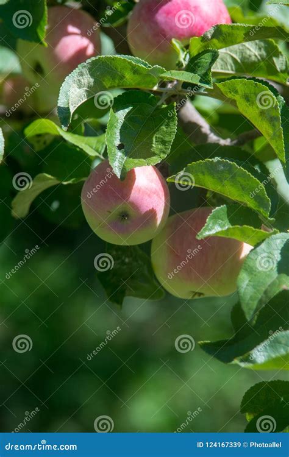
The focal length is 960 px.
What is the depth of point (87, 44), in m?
0.734
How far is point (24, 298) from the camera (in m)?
0.966
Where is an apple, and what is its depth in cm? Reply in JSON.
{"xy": [58, 52], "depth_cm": 72.8}
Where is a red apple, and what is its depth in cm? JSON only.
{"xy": [196, 257], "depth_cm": 69.5}
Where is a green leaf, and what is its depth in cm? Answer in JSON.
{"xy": [104, 81], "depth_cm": 64.1}
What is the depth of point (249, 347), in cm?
58.9
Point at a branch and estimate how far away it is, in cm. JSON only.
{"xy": [206, 130], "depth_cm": 75.6}
